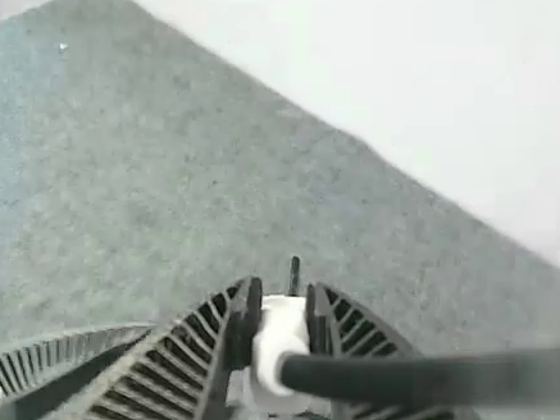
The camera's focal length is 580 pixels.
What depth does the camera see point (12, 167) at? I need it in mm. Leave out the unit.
497
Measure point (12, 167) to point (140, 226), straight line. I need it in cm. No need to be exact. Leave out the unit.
13
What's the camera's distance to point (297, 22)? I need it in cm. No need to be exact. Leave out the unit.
51
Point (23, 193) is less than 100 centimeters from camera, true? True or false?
True
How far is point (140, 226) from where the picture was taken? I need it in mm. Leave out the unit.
465
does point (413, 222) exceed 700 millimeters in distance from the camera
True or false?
False
